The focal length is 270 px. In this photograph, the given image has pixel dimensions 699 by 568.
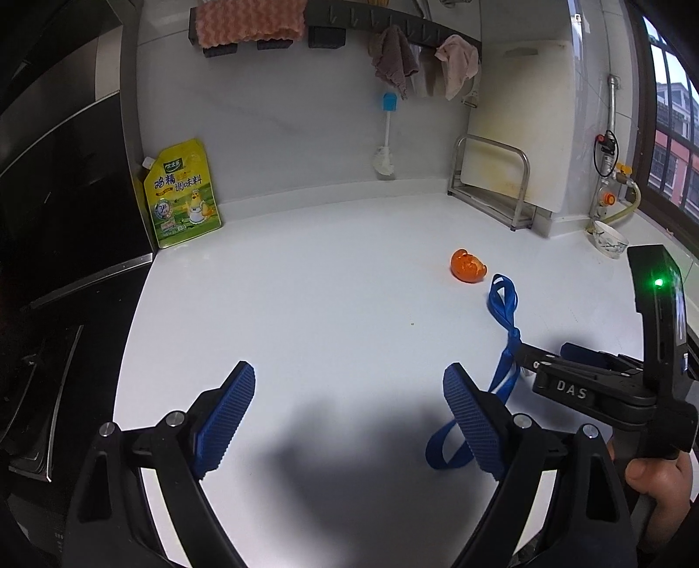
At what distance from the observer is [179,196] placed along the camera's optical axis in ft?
1.239

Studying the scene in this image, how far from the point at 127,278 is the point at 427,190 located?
65.2 centimetres

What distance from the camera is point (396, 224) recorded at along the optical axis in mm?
452

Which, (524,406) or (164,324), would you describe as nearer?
(524,406)

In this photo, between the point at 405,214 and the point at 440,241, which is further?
the point at 405,214

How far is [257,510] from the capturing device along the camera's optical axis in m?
0.124

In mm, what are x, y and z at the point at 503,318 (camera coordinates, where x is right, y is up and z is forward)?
(169, -28, 260)

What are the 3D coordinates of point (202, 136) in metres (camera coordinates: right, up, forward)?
(-0.256, 0.274, 0.355)

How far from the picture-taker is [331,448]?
0.165 metres

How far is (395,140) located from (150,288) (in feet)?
1.746

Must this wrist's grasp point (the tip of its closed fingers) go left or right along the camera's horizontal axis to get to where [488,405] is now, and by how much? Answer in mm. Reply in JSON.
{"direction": "right", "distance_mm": 47}

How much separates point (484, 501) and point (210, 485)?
0.190 m

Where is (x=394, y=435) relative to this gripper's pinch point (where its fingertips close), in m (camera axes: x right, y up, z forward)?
(0.033, -0.068, 0.043)

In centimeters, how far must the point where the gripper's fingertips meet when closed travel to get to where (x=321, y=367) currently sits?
9.8

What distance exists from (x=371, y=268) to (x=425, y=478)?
0.830ft

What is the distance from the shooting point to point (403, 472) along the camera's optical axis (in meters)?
0.150

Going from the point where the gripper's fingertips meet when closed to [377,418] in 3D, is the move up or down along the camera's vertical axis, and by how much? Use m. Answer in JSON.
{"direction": "down", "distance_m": 0.059}

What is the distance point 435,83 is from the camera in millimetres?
418

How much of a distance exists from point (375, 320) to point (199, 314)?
0.640 ft

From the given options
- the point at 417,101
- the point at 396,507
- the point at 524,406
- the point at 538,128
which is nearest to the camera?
the point at 396,507

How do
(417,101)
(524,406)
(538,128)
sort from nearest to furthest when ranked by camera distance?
1. (524,406)
2. (538,128)
3. (417,101)

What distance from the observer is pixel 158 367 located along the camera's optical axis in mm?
206

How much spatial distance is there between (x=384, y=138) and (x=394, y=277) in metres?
0.341

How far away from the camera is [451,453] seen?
15.9 centimetres

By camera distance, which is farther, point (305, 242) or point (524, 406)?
point (305, 242)

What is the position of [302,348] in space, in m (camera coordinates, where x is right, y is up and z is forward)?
(-0.043, -0.049, 0.238)

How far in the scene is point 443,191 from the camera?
61.8cm
